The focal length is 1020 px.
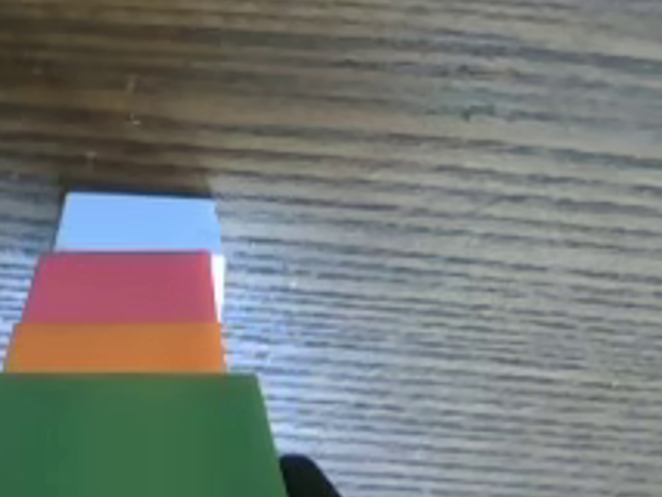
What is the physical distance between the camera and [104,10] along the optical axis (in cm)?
16.1

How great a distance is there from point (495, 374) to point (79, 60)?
0.095m

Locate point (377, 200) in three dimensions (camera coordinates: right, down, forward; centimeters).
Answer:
(0.7, -0.8, 18.1)

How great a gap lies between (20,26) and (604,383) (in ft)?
0.406

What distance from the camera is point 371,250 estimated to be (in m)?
0.184

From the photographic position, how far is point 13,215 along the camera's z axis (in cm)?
17.1

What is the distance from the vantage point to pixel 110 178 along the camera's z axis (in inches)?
6.75

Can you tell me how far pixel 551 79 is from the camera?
179 millimetres

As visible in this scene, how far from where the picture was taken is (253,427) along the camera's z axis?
0.298ft

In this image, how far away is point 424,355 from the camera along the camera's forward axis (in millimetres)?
194

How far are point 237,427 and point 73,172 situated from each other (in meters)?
0.092

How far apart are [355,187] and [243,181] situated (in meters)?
0.019

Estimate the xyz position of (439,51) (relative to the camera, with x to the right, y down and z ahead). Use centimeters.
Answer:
(1.7, -3.3, 17.4)

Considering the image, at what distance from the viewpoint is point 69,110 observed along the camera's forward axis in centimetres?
16.6

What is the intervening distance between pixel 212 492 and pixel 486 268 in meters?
0.114

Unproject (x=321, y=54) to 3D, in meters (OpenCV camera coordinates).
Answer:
(-0.002, -0.032, 0.170)

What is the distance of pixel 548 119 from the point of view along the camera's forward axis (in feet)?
0.595
